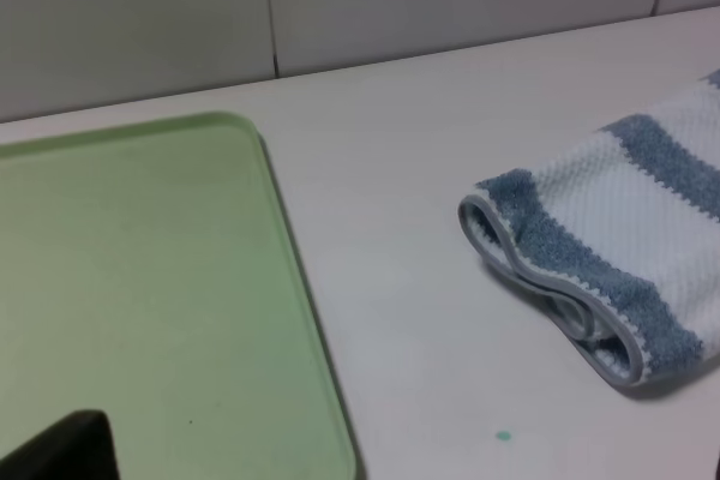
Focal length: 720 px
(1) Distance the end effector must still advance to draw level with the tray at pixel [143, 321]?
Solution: 326 mm.
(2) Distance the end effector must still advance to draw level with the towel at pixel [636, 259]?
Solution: 345 mm.
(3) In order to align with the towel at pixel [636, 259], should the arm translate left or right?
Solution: Right.
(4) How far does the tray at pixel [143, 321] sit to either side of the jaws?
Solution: Left 162 mm.
